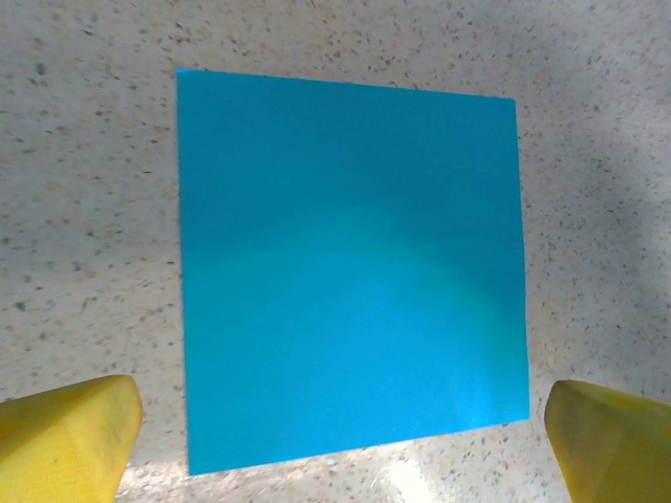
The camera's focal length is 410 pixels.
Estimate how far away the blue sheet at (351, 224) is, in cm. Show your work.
Actual size ≈ 19.4 cm
Edges: (347, 83), (359, 447)
Size in pixels = √((359 − 347)² + (447 − 83)²) = 364 px
Depth = focal length × actual size ÷ size in pixels = 410 × 19.4 ÷ 364 = 21.9 cm
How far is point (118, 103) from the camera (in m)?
0.189
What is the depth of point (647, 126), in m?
0.280
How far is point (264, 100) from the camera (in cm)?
20.8
